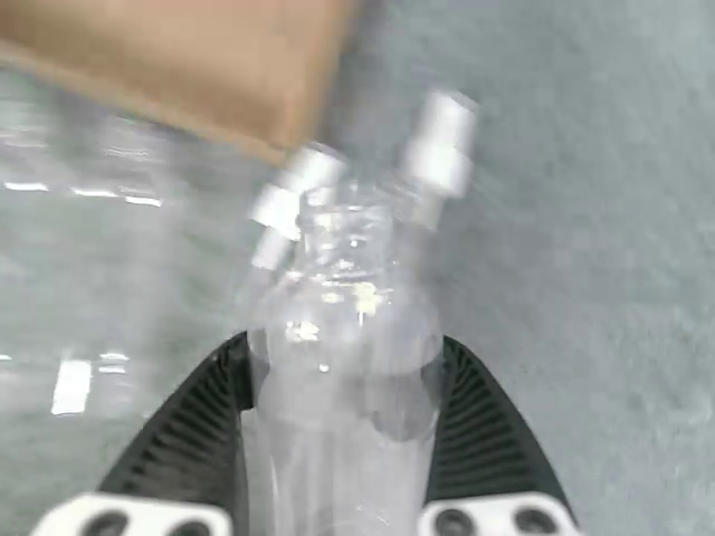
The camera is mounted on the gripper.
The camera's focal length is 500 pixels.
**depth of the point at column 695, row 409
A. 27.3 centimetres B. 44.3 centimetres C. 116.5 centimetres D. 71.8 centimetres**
A

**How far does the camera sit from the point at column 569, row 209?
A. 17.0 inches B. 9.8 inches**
B

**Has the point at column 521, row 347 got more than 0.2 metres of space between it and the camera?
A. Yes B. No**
A

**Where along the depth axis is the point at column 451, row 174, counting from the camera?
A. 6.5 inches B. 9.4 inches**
B

